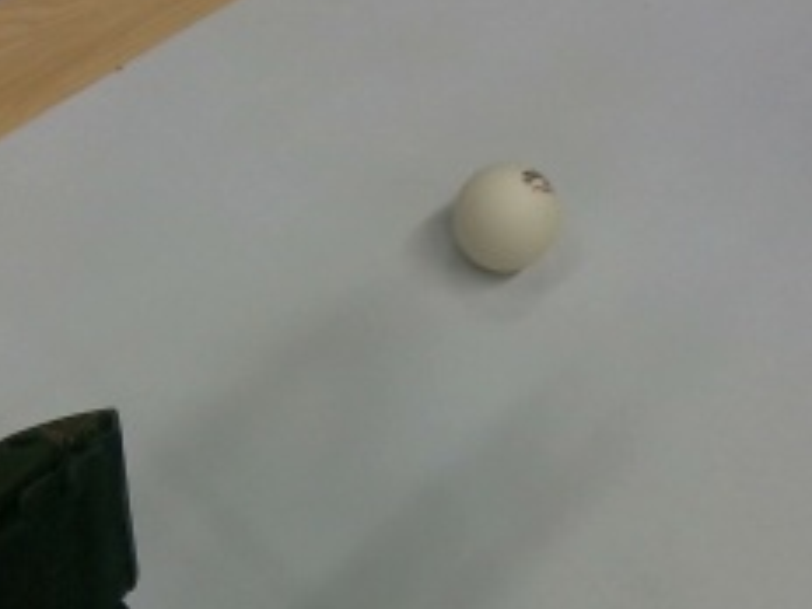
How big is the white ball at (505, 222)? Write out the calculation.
Real span ≈ 3.7 cm
Edges: (505, 166), (505, 271)
Span in pixels = 271 − 166 = 105 px
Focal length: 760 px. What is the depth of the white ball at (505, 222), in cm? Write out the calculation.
Distance = focal length × real span / span in pixels = 760 × 3.7 / 105 = 26.8 cm
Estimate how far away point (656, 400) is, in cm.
28.4
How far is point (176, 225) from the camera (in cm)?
30.0
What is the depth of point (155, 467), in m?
0.260
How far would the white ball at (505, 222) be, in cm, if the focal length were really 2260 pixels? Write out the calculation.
Distance = focal length × real span / span in pixels = 2260 × 3.7 / 105 = 79.6 cm
